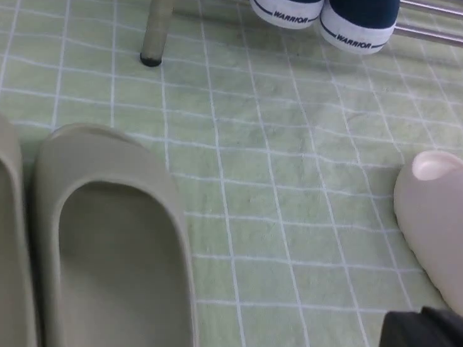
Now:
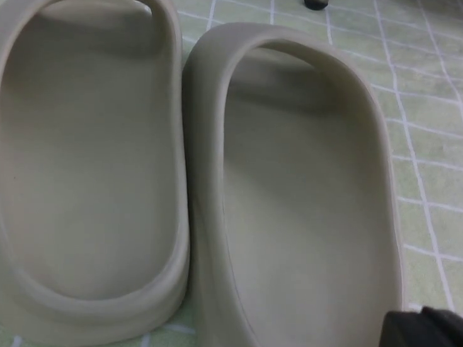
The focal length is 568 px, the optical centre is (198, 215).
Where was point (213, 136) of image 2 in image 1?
[50, 266]
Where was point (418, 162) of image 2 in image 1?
[230, 218]
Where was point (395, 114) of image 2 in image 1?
[215, 172]
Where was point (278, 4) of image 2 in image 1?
[118, 66]
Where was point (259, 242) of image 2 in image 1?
[95, 335]
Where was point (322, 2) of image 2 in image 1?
[157, 60]
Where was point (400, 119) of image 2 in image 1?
[219, 176]
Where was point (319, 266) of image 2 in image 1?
[140, 346]
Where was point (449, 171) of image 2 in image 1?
[253, 223]
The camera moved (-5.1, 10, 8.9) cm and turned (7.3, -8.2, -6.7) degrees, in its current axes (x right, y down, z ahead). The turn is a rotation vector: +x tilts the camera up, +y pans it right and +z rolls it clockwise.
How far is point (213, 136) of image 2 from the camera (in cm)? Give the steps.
In image 1: (50, 266)
Lens distortion: small
Without the rotation = (50, 266) rotated by (-7.3, 8.2, 6.7) degrees = (123, 325)
Parallax in y = 325 - 136 = 189 px
Pixels from centre = 325 - 215 = 110 px
Depth = (focal length · move down - pixels from centre · move ahead) / parallax = (568 · 10 - 110 · 8.9) / 189 = (5680 - 979) / 189 = 4701 / 189 = 24.9 cm
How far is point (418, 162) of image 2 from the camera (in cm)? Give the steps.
In image 1: (230, 218)
Lens distortion: small
Without the rotation = (230, 218) rotated by (-7.3, 8.2, 6.7) degrees = (308, 300)
Parallax in y = 300 - 162 = 138 px
Pixels from centre = 300 - 215 = 85 px
Depth = (focal length · move down - pixels from centre · move ahead) / parallax = (568 · 10 - 85 · 8.9) / 138 = (5680 - 756.5) / 138 = 4923.5 / 138 = 35.7 cm
